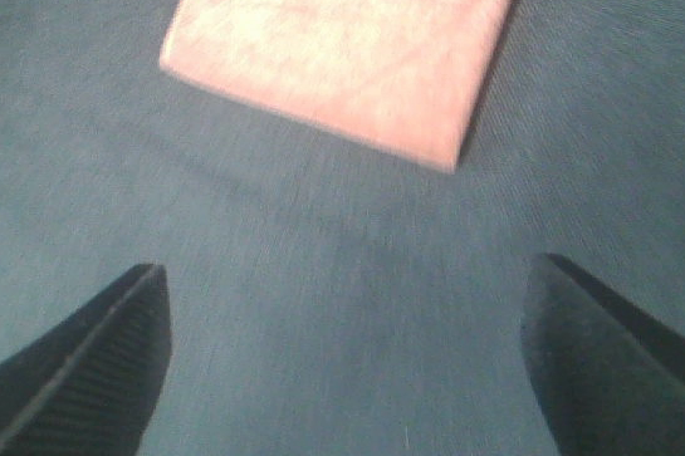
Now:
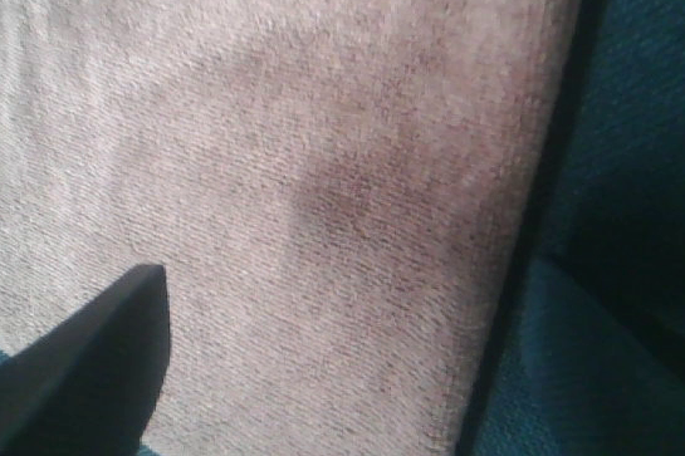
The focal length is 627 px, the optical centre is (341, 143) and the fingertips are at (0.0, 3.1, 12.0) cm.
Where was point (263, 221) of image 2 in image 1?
out of view
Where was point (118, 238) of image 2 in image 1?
[297, 4]
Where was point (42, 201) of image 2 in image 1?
out of view
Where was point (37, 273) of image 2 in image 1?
[236, 30]
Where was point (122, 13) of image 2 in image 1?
out of view
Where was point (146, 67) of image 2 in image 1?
out of view
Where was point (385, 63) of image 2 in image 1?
out of view
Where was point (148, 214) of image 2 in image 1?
out of view
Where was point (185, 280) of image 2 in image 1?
[339, 22]
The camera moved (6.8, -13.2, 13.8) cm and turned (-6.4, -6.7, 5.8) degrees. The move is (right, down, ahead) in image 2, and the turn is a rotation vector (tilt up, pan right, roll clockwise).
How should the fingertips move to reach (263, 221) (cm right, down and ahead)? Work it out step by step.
In image 1: out of view, so can't triangulate
Depth ≈ 15.1 cm
Right of the camera = (x - centre x) * depth / focal length = (263 - 341) * 15.1 / 627 = -1.9 cm
Down from the camera = (y - centre y) * depth / focal length = (221 - 143) * 15.1 / 627 = 1.9 cm
From the fingertips = (right, down, depth) - fingertips = (-1.9, 1.9, 15.1) - (0.0, 3.1, 12.0) = (-1.9, -1.2, 3.1) cm
Is that point where the fingertips would close? no
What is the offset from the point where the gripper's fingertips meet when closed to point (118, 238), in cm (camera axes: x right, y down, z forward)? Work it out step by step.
In image 1: (297, 4)
Lens distortion: small
Without the rotation = (297, 4) rotated by (6.4, 6.7, -5.8) degrees = (352, -70)
Parallax in y = -70 - 238 = -308 px
Pixels from centre = -70 - 143 = -213 px
Depth = (focal length * move down - pixels from centre * move ahead) / parallax = (627 * (-13.2) - (-213) * 13.8) / (-308) = (-8276.4 - (-2939.4)) / (-308) = -5337 / (-308) = 17.3 cm
Right of the camera = (x - centre x) * depth / focal length = (118 - 341) * 17.3 / 627 = -6.2 cm
Down from the camera = (y - centre y) * depth / focal length = (238 - 143) * 17.3 / 627 = 2.6 cm
From the fingertips = (right, down, depth) - fingertips = (-6.2, 2.6, 17.3) - (0.0, 3.1, 12.0) = (-6.2, -0.5, 5.3) cm
Is that point where the fingertips would close? no
